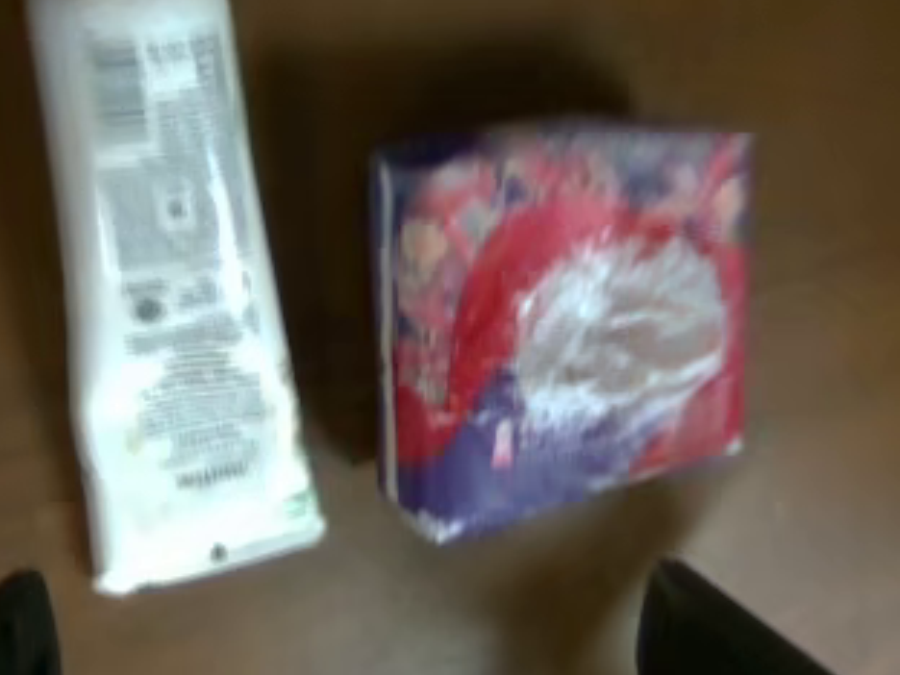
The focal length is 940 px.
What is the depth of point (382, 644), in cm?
36.1
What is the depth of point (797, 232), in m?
0.411
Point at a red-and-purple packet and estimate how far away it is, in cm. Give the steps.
Location: (561, 229)
Edges: (559, 125), (571, 500)
Size in the image = √((571 - 559)² + (500 - 125)²) = 375 px
Physical size ≈ 12.1 cm
Distance from the camera = focal length × physical size / size in the image = 940 × 12.1 / 375 = 30.3 cm
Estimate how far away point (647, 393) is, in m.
0.307
